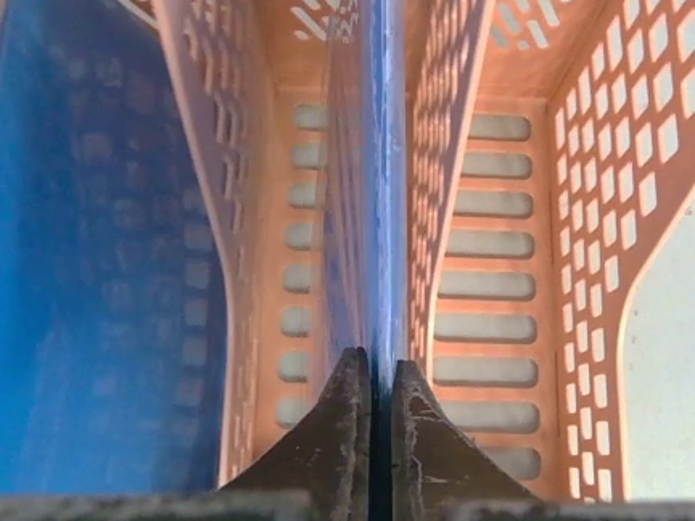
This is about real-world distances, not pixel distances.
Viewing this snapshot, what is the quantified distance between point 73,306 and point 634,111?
22.6cm

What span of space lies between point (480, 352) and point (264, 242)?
13.0 centimetres

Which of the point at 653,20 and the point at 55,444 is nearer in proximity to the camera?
the point at 55,444

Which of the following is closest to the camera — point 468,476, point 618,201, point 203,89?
point 468,476

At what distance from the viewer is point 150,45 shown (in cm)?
31.6

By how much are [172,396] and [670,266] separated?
0.914 ft

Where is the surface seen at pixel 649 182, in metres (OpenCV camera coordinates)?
(0.117, -0.030, 0.261)

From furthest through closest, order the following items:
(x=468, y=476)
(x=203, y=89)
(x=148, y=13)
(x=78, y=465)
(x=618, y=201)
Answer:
(x=148, y=13), (x=618, y=201), (x=78, y=465), (x=203, y=89), (x=468, y=476)

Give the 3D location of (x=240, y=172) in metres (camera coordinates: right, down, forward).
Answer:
(-0.043, -0.035, 0.286)

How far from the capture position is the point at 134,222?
0.285m

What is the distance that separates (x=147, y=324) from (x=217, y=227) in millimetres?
63

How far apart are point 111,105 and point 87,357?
103mm

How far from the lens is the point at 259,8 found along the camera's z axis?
0.330 metres

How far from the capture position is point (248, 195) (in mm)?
315

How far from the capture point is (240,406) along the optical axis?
0.333 m

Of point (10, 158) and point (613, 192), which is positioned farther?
point (613, 192)

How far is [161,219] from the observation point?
30.0cm

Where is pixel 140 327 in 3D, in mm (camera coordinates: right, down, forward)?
(-81, 27, 278)

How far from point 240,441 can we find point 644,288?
23.5cm

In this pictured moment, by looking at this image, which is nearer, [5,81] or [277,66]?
[5,81]

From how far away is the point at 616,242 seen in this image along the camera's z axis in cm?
28.7

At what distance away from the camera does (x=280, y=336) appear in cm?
36.9

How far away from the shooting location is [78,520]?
35mm
